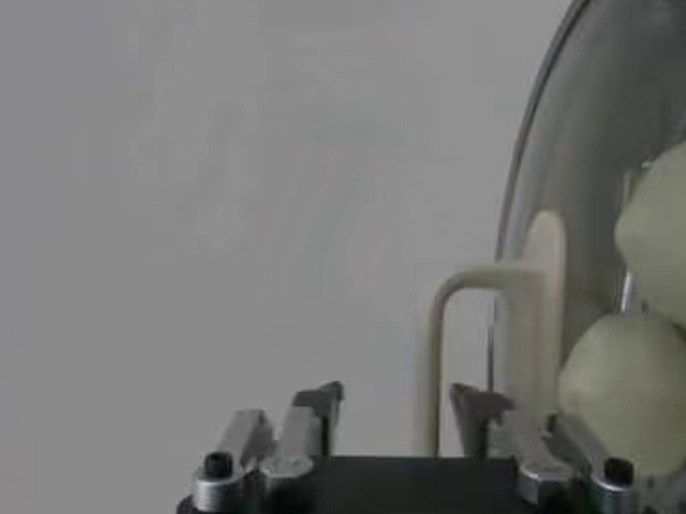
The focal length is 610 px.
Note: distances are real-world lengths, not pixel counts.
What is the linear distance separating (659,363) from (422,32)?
1.149ft

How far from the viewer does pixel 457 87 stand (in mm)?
507

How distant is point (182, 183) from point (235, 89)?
9.0cm

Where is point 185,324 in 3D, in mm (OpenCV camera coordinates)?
(-131, 57, 521)

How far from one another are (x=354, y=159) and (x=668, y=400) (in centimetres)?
32.3

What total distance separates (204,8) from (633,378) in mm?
427

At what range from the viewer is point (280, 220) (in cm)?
51.2

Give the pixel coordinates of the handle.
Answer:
(433, 352)

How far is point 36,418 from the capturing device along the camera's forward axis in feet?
1.74

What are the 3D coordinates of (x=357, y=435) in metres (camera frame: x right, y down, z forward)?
(0.013, 0.153, 0.525)

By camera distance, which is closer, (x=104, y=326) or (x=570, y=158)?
(x=570, y=158)

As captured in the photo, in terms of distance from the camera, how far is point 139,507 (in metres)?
0.53

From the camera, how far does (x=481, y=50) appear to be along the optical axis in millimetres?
506

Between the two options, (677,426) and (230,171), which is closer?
(677,426)

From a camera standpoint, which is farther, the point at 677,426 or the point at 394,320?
the point at 394,320

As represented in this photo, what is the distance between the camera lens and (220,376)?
1.719 feet

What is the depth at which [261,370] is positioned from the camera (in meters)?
0.52

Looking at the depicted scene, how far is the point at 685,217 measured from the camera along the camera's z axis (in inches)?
7.94
